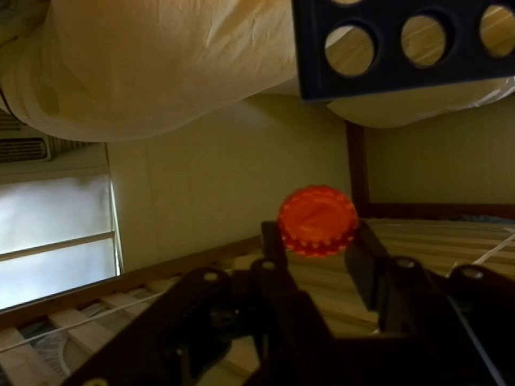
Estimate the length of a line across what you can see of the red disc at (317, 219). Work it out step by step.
Real span ≈ 2.9 cm
Edges: (308, 186), (328, 254)
Span in pixels = √((328 − 308)² + (254 − 186)²) = 71 px
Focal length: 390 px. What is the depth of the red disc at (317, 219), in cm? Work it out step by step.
Depth = focal length × real span / span in pixels = 390 × 2.9 / 71 = 15.9 cm
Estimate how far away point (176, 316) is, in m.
0.101
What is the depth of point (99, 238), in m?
1.304
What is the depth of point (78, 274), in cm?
126.1
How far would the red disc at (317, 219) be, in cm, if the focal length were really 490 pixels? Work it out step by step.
Depth = focal length × real span / span in pixels = 490 × 2.9 / 71 = 20.0 cm
